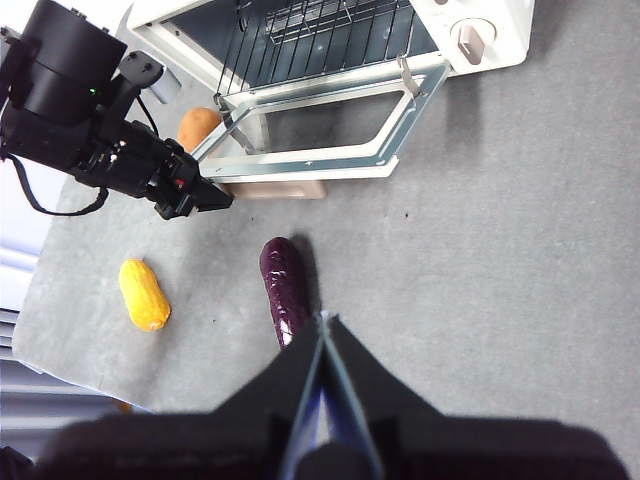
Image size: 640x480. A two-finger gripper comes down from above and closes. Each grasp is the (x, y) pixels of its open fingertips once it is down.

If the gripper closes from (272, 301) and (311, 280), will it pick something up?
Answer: Yes

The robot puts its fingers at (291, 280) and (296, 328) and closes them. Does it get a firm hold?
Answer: No

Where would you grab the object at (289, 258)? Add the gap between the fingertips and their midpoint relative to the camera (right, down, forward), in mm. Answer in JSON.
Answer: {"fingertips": [[266, 328], [327, 308]], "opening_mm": 80, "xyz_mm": [-34, 86, 480]}

